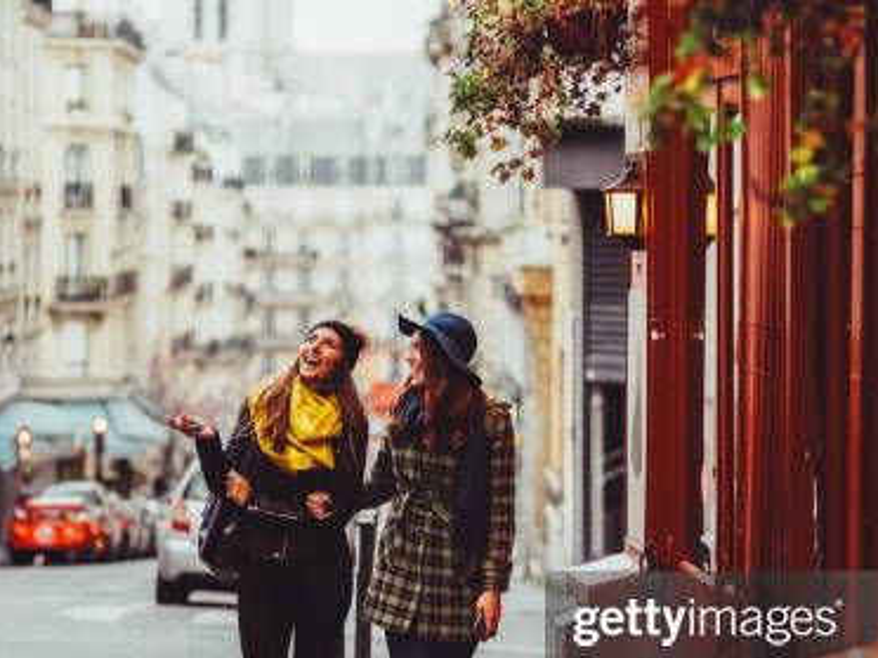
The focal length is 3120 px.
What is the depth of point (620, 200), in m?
13.371
